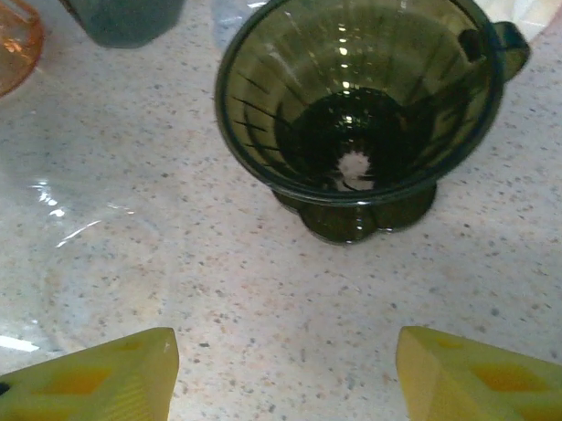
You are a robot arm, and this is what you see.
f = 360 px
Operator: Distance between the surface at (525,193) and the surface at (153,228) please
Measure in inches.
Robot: 8
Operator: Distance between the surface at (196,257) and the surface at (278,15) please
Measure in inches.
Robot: 5
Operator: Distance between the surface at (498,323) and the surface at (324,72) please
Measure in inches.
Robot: 6
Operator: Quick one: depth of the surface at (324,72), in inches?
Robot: 7
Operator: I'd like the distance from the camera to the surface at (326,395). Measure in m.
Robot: 0.17
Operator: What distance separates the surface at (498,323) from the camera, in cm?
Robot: 17
